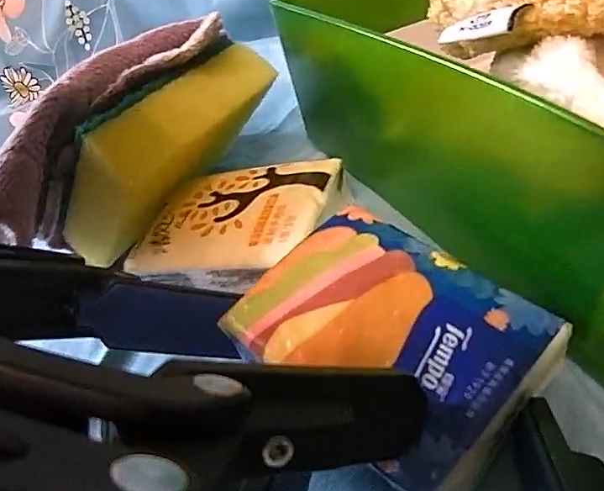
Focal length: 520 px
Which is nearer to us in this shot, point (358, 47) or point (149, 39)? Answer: point (358, 47)
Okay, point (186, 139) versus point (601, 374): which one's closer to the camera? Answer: point (601, 374)
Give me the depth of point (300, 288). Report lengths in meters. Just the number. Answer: 0.123
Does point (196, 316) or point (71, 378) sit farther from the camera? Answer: point (196, 316)
